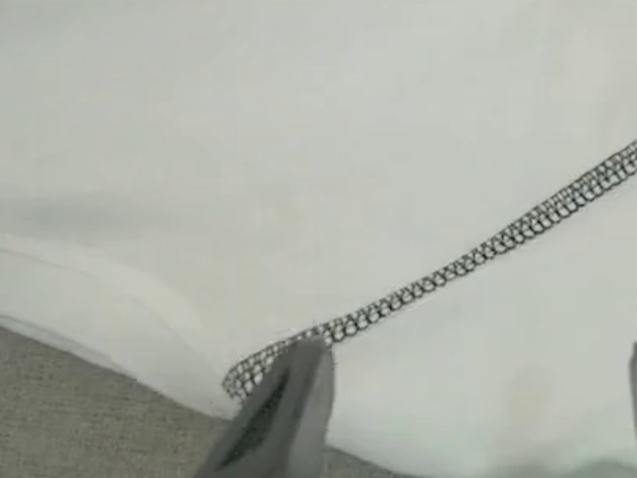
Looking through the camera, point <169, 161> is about 20.7 cm away.
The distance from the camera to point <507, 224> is 18.4 cm.
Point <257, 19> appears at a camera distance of 22.2 cm.
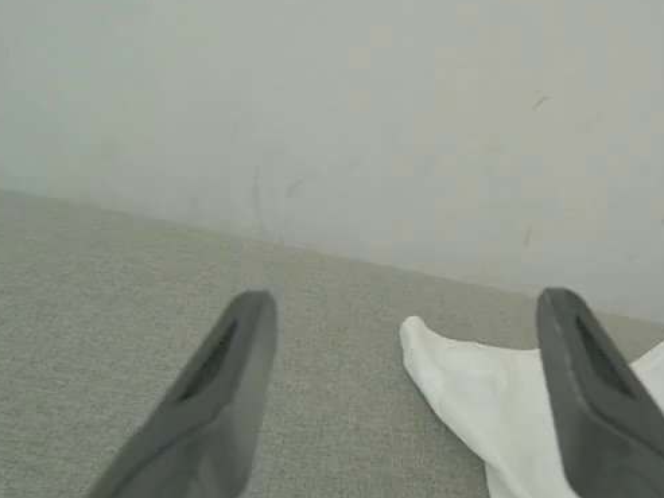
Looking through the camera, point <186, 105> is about 60.5 cm away.
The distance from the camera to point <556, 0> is 51.7 cm.
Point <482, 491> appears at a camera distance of 28.4 cm.
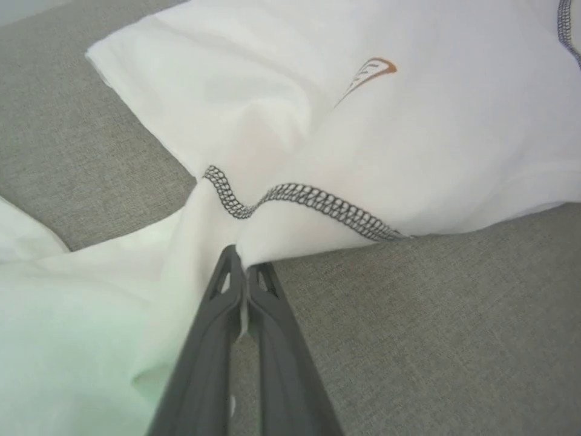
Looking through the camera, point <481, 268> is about 16.5 cm away.
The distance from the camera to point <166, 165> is 16.2 cm.
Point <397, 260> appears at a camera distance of 15.7 cm.
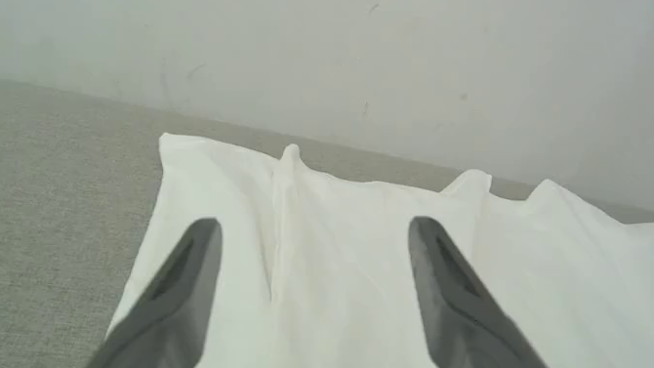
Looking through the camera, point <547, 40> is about 59.8 cm away.
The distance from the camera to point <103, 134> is 39.5 cm.
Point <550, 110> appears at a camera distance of 65.5 cm.
